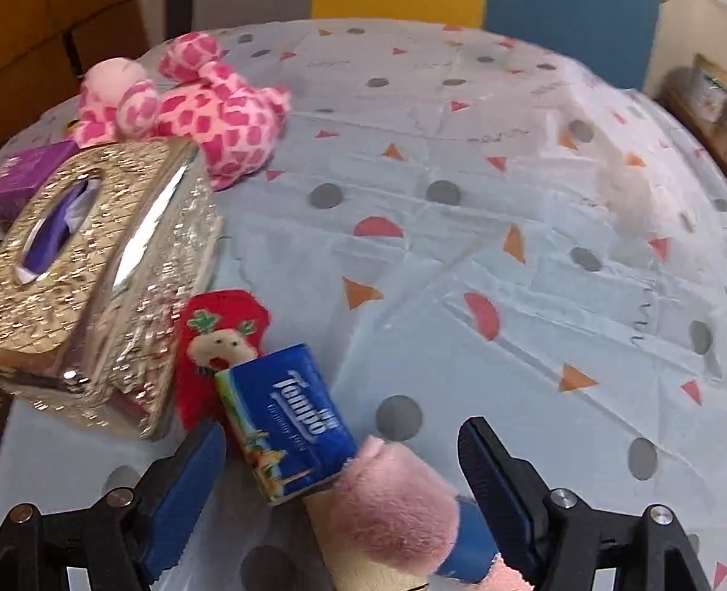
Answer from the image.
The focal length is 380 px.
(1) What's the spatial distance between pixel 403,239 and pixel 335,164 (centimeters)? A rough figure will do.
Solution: roughly 12 cm
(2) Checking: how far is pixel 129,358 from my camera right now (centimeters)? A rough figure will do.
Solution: roughly 15 cm
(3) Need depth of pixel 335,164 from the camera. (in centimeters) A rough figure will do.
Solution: roughly 35 cm
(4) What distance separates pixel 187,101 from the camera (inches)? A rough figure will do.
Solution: roughly 10 in
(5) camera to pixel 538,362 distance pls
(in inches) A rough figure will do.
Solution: roughly 9 in
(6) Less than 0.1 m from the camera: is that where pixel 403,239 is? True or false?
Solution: false
